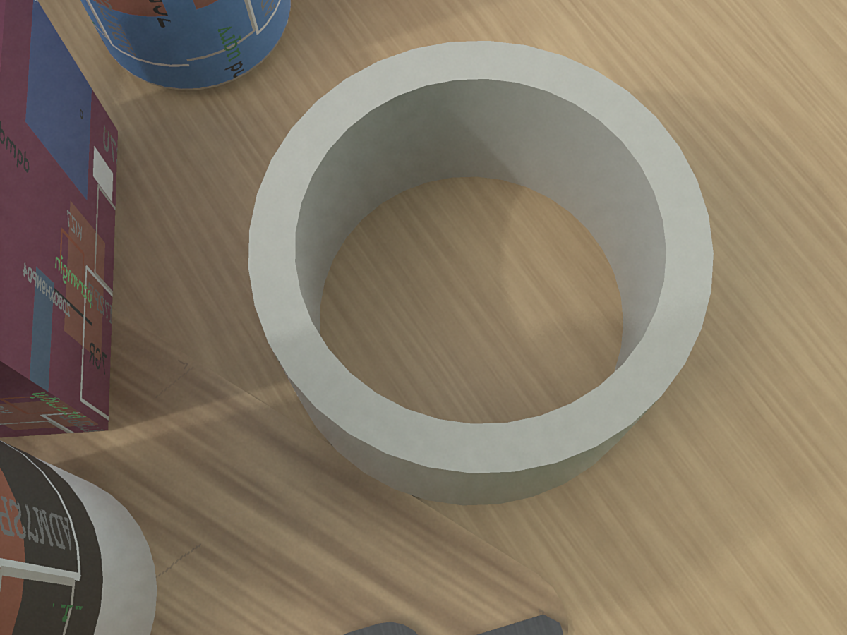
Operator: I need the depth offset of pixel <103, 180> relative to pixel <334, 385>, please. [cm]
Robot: 5.5
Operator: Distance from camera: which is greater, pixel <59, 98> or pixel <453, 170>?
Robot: pixel <453, 170>
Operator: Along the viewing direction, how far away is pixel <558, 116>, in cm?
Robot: 22.2
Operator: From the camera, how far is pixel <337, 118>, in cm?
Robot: 21.4
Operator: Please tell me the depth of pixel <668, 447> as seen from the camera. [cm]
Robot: 24.0
